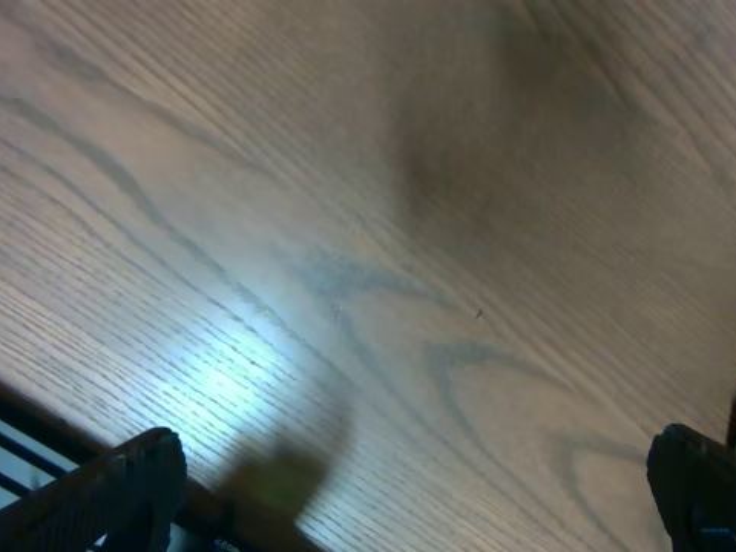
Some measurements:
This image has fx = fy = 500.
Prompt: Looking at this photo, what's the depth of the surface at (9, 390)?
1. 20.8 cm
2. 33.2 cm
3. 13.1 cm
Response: 2. 33.2 cm

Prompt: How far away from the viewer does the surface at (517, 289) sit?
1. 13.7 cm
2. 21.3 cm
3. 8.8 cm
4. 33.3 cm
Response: 4. 33.3 cm

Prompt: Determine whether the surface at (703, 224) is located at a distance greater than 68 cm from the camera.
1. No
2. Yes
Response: 1. No

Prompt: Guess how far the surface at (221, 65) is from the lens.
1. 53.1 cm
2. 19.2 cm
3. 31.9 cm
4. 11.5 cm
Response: 3. 31.9 cm

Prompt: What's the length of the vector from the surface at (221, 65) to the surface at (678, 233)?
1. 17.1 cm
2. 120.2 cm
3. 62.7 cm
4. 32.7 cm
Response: 4. 32.7 cm

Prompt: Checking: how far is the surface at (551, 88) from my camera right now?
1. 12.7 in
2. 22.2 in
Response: 1. 12.7 in

